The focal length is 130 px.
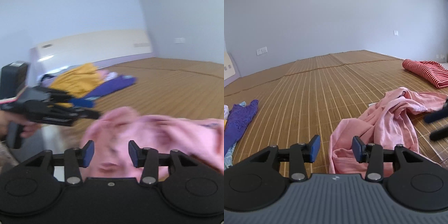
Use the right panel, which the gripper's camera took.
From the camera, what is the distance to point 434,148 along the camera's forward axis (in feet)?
0.69

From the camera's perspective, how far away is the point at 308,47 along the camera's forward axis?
1.56 m

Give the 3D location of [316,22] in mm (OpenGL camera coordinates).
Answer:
(-265, 1182, -1411)

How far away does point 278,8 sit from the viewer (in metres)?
1.16

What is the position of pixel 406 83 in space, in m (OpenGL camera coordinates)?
(0.303, 0.122, -0.495)

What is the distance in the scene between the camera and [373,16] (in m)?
1.53

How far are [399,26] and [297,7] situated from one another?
1664mm

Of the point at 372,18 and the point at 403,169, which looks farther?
the point at 372,18

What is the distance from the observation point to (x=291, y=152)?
0.09 metres

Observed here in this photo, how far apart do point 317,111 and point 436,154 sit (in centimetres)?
34.4

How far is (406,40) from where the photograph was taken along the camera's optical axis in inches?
72.23

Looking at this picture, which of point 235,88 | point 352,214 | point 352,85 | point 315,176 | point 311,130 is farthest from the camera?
point 235,88

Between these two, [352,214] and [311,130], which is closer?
[352,214]

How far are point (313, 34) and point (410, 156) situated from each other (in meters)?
1.80

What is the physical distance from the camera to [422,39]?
1874 mm

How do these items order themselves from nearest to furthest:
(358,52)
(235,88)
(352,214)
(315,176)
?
(352,214) < (315,176) < (235,88) < (358,52)

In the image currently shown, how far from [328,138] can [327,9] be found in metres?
1.79

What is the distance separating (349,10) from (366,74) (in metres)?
1.47

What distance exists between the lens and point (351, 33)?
63.14 inches

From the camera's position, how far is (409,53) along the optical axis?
1.96 m

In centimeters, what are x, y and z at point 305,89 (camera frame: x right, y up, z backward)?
(-13.7, 10.3, -57.7)

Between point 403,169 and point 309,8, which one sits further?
point 309,8

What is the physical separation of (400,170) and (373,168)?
0.052 ft
